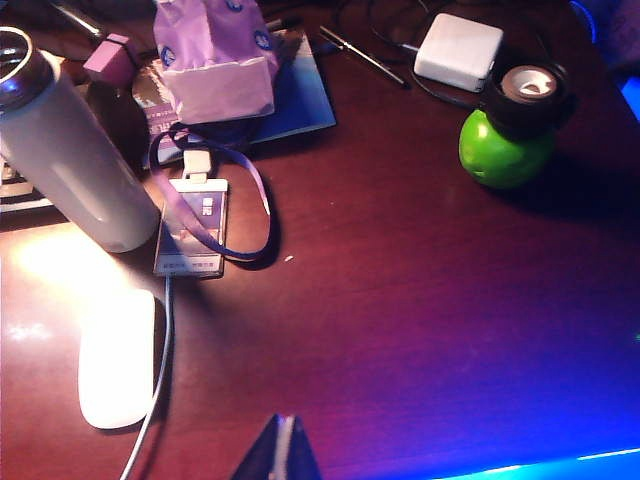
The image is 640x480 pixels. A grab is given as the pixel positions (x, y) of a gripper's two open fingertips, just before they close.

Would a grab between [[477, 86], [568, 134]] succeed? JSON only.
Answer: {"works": true}

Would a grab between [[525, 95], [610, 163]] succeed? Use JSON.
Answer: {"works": false, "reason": "finger_hits_object"}

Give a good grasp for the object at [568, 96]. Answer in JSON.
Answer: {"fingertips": [[468, 96], [575, 132]]}

